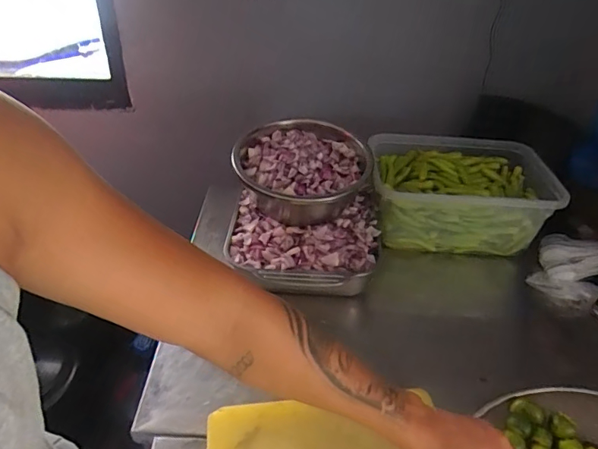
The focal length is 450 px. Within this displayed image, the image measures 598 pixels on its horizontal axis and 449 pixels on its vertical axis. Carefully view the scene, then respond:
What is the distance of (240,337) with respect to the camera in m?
0.380

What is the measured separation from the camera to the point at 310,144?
2.803 feet

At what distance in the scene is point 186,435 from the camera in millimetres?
590

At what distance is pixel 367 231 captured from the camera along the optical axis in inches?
32.16

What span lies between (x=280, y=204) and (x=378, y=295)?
1.108 ft

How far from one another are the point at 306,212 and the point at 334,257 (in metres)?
0.091

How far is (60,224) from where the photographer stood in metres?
0.259

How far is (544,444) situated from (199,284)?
0.453 m

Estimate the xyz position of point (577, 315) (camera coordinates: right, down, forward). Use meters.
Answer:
(0.495, 0.161, 0.806)

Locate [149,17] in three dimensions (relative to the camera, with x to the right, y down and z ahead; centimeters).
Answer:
(-35.6, -49.1, 107.8)

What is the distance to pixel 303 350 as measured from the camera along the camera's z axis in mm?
412

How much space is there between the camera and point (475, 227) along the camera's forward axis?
2.795 ft

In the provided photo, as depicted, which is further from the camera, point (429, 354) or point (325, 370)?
point (429, 354)

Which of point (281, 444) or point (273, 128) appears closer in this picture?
point (281, 444)

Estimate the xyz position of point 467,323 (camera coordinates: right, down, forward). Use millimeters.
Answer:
(342, 201, 920)

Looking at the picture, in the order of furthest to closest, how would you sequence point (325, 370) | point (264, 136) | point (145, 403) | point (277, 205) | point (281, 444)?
point (264, 136) > point (277, 205) > point (145, 403) > point (281, 444) > point (325, 370)

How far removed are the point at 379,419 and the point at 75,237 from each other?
0.324 metres

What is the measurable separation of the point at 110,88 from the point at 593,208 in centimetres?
111.1

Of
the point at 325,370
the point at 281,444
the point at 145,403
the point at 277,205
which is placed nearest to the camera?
the point at 325,370

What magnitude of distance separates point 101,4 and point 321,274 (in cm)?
84.0

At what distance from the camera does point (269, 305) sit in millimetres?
398

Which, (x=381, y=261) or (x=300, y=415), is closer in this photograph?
(x=300, y=415)

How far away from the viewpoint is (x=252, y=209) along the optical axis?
85.3 cm
